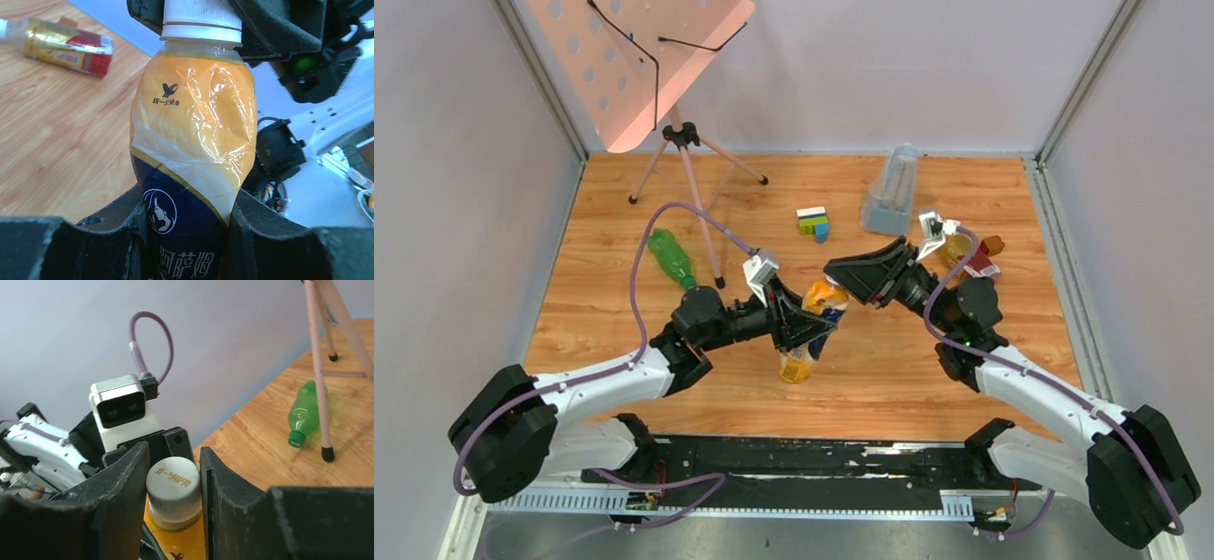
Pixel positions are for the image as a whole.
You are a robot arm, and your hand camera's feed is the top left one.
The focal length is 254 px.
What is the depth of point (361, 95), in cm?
38.0
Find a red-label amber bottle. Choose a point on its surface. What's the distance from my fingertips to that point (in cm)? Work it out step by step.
Where the fingertips would meet: pixel (188, 171), depth: about 14.9 cm
Red-label amber bottle: pixel (64, 47), depth: about 42.4 cm
Ahead = object depth - fingertip depth = 42.4 - 14.9 = 27.5 cm
Right of the fingertips: about -21.2 cm
Down from the fingertips: about -17.9 cm
Total distance = sqrt(ahead^2 + right^2 + down^2) = sqrt(27.5^2 + (-21.2)^2 + (-17.9)^2) = 39.1 cm
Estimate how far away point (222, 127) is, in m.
0.079
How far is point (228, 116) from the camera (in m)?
0.080
